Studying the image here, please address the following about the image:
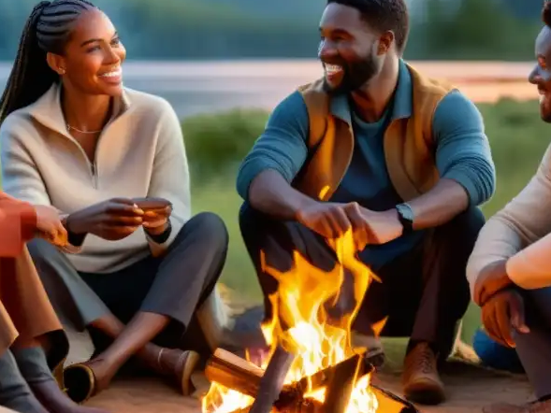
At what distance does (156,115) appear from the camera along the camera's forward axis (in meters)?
4.74

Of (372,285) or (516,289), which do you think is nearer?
(516,289)

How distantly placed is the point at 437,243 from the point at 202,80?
9158 millimetres

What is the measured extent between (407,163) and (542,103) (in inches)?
35.3

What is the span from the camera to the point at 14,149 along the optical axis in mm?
4546

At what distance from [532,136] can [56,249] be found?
349 inches

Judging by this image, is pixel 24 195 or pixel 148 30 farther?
pixel 148 30

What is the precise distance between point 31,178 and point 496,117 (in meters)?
8.60

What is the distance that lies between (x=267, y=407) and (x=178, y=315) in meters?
1.15

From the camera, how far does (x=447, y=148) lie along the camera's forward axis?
457cm

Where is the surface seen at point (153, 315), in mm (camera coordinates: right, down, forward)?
(-473, 423, 4455)

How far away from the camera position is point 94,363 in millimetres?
4282

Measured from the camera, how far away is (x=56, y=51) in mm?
4539

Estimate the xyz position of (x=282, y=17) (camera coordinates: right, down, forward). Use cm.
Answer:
(8, -208, 1254)

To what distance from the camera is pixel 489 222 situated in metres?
4.22

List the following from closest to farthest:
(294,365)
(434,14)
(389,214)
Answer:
(294,365)
(389,214)
(434,14)

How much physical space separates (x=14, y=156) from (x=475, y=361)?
7.31ft

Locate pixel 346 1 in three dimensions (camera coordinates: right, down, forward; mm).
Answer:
(282, -814, 4535)

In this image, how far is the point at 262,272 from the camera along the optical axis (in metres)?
4.68

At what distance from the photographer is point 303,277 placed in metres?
4.50

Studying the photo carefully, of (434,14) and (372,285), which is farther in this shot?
(434,14)

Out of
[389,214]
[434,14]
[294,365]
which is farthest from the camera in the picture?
[434,14]

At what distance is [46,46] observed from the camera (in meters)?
4.56
